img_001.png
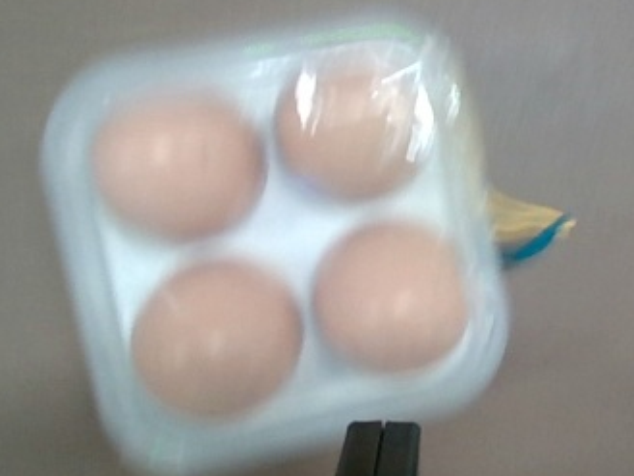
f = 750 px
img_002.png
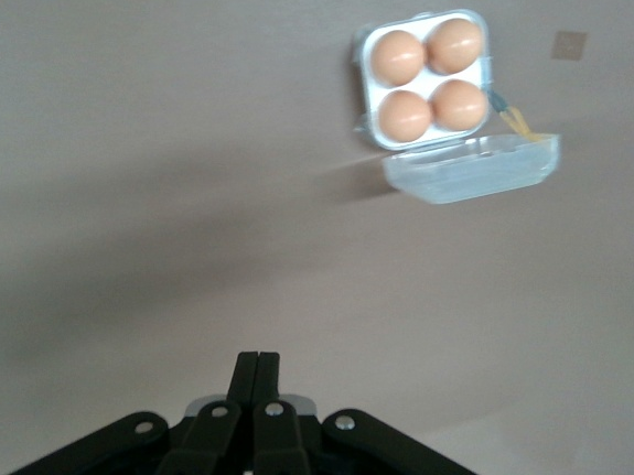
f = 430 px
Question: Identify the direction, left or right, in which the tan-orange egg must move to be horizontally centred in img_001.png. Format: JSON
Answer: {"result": "right"}

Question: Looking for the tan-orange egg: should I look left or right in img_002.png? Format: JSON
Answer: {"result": "right"}

